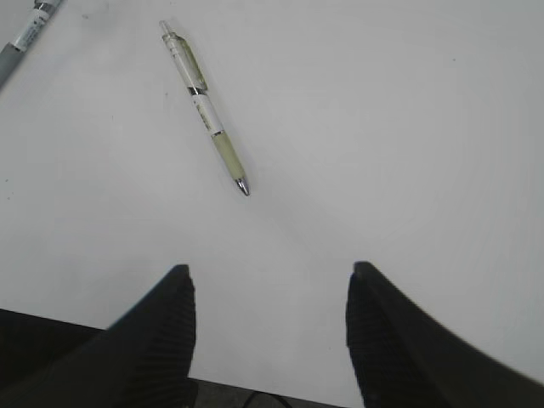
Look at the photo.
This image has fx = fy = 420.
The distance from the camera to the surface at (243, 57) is 337mm.
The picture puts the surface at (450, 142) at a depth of 357mm.
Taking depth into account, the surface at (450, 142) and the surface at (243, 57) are 188mm apart.
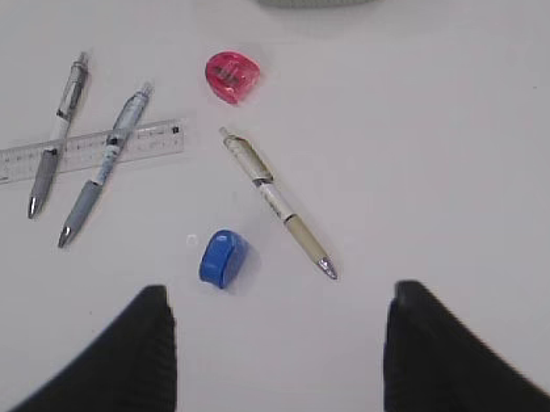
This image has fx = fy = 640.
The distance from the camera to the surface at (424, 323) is 100mm.
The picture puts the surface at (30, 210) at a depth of 514mm.
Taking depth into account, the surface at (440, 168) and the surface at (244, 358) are 195mm apart.
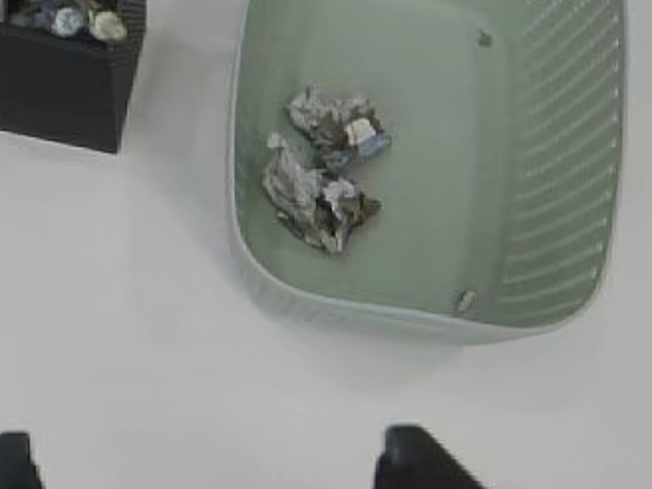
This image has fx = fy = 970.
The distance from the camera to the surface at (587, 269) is 402mm.
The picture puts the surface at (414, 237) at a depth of 479mm.
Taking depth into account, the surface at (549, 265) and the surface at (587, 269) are 34mm apart.
